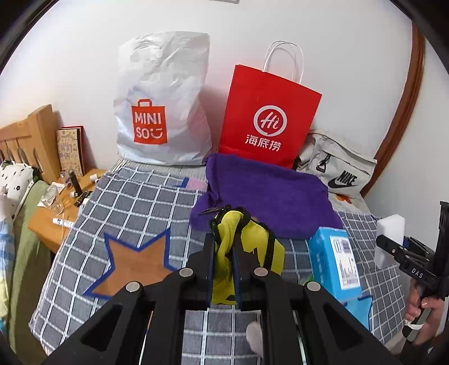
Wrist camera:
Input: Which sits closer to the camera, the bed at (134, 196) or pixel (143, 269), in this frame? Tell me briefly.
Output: Going with pixel (143, 269).
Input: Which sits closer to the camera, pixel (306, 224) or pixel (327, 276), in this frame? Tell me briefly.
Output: Going with pixel (327, 276).
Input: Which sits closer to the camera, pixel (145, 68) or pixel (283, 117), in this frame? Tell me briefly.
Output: Going with pixel (145, 68).
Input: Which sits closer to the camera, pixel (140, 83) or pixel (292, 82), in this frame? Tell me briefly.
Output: Going with pixel (140, 83).
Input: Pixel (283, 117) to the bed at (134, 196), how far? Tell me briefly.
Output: I get 39.2cm.
